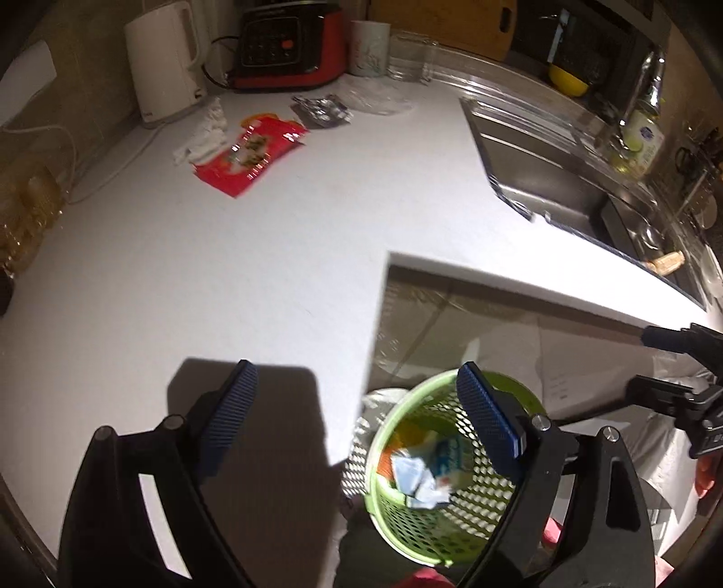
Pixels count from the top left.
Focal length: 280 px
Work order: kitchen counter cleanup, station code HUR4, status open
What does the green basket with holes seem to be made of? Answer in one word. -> Plastic
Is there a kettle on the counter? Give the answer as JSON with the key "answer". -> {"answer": "yes"}
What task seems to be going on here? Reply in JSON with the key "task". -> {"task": "clearing trash off a kitchen counter into a bin"}
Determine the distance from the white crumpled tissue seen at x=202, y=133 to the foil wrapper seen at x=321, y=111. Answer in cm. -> 16.9
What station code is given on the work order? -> The station code on the work order is HUR4.
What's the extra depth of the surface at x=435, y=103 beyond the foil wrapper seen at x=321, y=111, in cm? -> 7.1
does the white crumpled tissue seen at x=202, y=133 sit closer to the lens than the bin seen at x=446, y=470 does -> Yes
